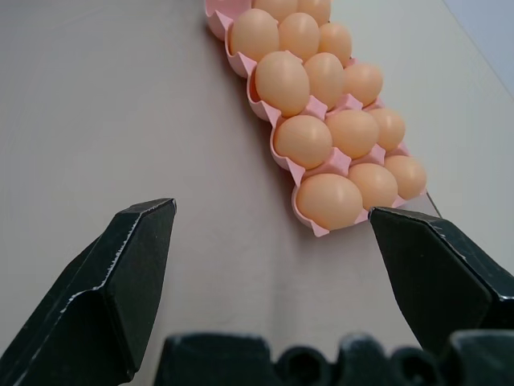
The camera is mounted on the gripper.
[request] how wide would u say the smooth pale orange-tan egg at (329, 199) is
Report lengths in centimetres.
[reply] Approx. 4.3 cm.
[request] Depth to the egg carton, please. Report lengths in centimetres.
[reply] Approx. 27.2 cm.
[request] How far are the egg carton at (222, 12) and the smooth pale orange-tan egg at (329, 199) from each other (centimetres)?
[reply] Approx. 18.9 cm.
